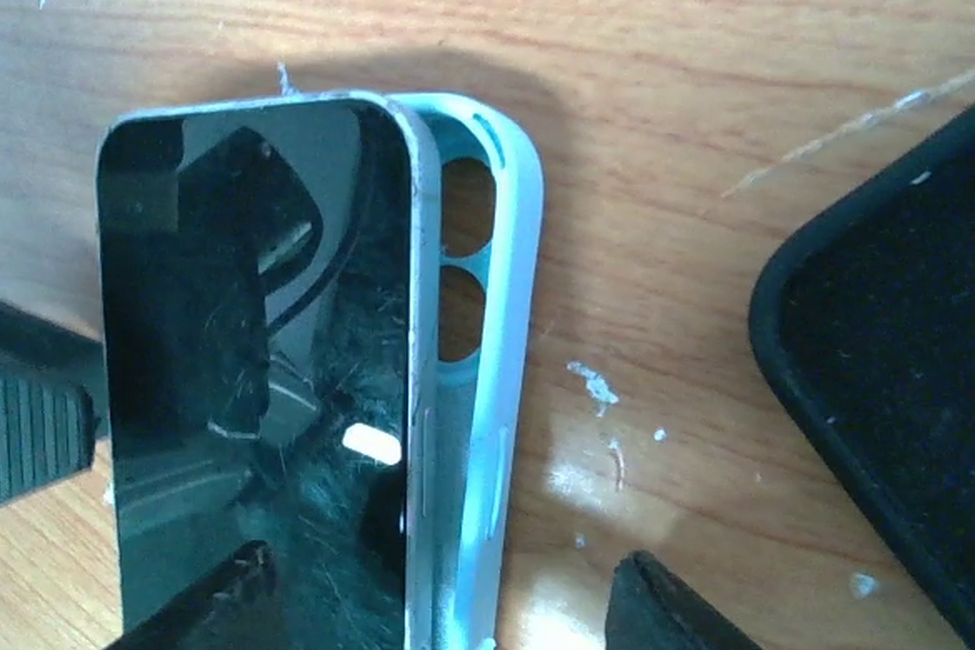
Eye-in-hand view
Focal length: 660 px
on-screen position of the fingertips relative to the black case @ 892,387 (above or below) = below
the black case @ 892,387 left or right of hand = right
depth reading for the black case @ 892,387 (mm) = 75
